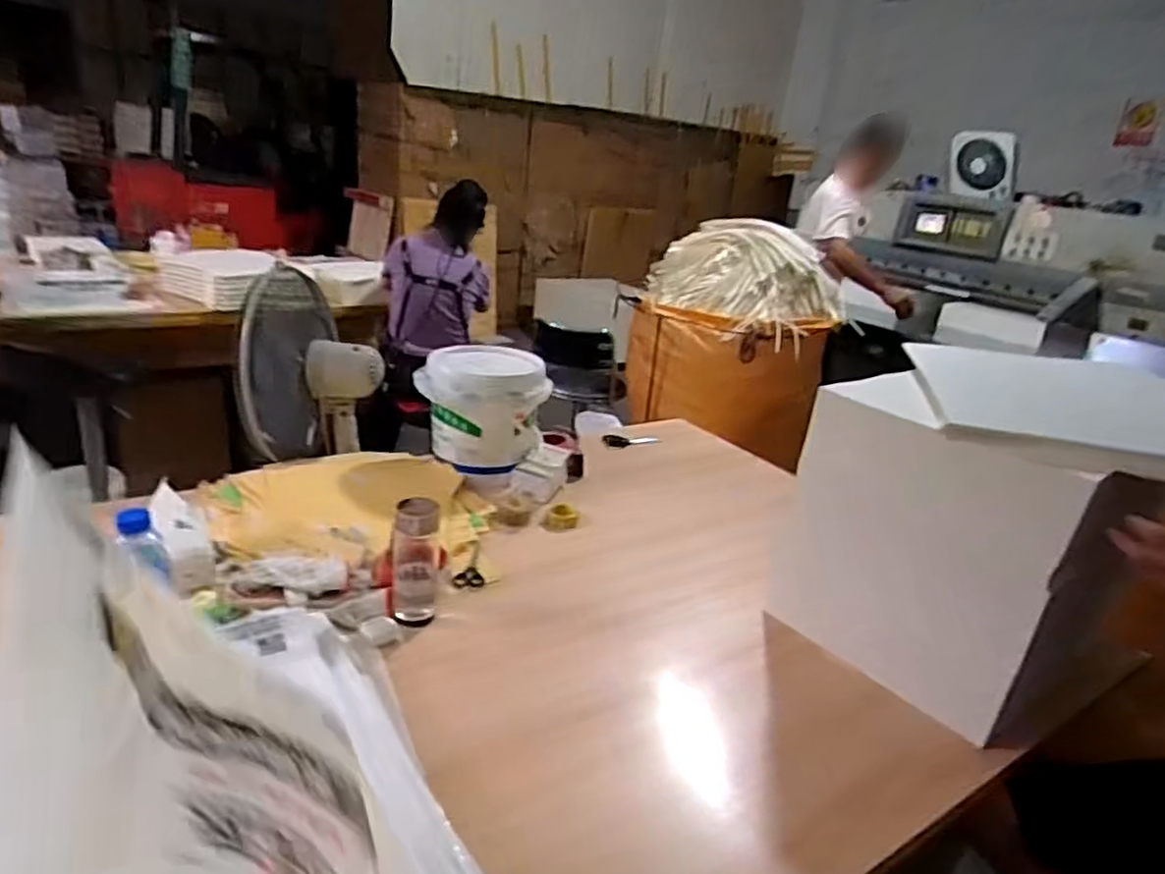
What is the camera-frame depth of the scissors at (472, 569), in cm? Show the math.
Edge pixels: (475, 543), (475, 589)
Real size parallel to the image plane: about 7.8 cm
Size in pixels = 589 - 543 = 46 px
Focal length: about 730 px
Depth = focal length * real size / size in pixels = 730 * 7.8 / 46 = 123.8 cm
